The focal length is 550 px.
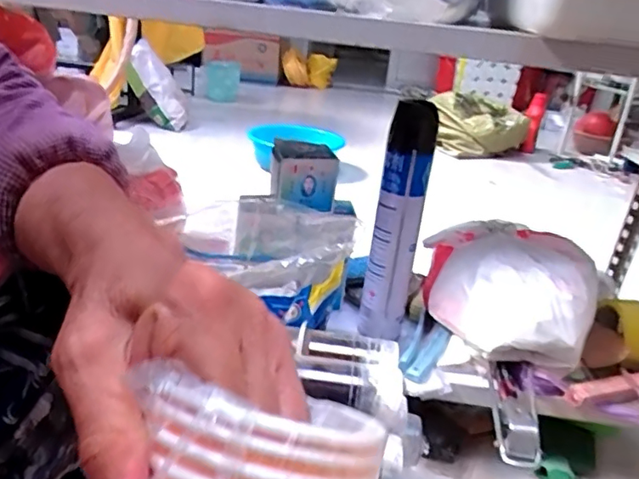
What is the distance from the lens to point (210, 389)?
0.162m

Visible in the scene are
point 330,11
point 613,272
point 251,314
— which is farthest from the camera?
point 613,272

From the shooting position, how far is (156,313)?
0.177m

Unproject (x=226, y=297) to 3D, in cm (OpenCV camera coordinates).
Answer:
(-3.1, 2.0, 18.3)

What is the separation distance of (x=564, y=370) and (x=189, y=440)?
2.303 feet

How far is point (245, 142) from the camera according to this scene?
2.797 m

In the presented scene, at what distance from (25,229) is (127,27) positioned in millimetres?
2314

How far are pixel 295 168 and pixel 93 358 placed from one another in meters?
0.617

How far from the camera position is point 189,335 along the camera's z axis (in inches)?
6.77

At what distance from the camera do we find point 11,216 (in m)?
0.261

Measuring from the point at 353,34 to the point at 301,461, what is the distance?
523 mm

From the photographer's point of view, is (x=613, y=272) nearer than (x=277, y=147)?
No

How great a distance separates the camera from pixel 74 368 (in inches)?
6.91

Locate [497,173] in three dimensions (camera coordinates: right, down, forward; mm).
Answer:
(836, -311, 2661)

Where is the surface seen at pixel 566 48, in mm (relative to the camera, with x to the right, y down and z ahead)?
(261, -203, 604)

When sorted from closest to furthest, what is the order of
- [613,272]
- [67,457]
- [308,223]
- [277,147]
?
[67,457], [308,223], [277,147], [613,272]

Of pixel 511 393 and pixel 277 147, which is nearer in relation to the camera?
pixel 511 393

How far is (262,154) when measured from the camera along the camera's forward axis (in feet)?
6.593

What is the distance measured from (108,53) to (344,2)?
83.96 inches

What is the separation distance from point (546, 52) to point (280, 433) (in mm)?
566

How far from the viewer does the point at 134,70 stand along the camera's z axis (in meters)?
2.444

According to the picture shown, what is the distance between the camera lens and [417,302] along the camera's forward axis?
2.870 feet

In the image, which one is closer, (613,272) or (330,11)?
(330,11)
